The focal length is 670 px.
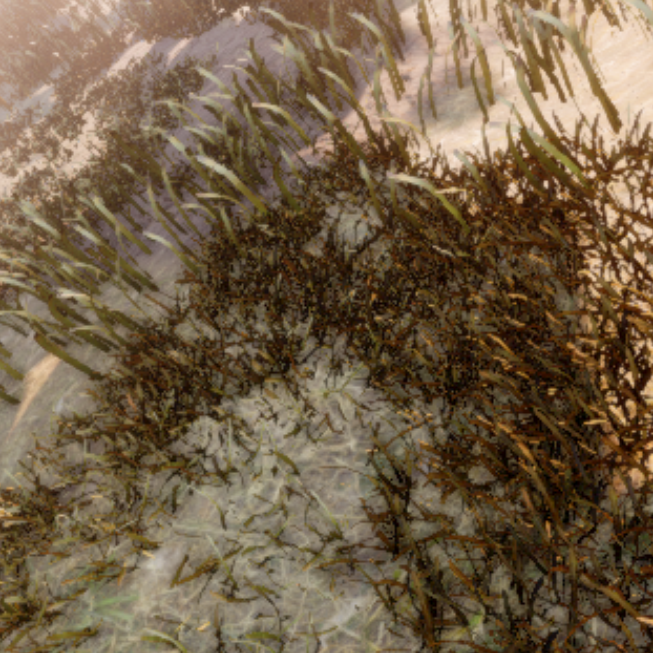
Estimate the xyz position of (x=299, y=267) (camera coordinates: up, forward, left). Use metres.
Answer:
(0.59, 6.77, 0.22)

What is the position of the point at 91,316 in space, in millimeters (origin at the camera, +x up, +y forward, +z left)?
(162, 9014, 2813)

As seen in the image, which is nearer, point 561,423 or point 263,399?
point 561,423

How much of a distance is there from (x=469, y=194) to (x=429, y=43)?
4.08 meters

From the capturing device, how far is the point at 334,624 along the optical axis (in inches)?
171

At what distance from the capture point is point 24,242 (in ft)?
42.4

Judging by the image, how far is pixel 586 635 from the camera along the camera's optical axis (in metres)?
2.87

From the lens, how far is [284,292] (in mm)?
6000

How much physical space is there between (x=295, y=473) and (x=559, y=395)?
2160 mm

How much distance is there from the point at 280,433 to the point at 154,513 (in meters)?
1.03

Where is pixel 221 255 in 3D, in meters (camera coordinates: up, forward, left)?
(0.78, 7.49, 1.06)

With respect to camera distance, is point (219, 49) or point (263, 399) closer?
point (263, 399)

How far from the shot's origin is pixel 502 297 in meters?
4.76

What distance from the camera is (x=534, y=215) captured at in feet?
16.1

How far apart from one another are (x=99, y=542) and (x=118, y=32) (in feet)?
60.1

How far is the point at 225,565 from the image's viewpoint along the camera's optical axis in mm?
4663

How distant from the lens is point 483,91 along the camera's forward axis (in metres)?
7.62

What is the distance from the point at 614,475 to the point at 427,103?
18.6 feet

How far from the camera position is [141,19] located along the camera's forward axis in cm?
2087

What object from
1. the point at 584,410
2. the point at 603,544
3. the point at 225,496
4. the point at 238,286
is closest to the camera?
the point at 603,544

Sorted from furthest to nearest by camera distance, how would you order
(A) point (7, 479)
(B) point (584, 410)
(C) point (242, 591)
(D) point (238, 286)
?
(A) point (7, 479) > (D) point (238, 286) > (C) point (242, 591) > (B) point (584, 410)

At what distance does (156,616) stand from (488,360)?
2699 millimetres
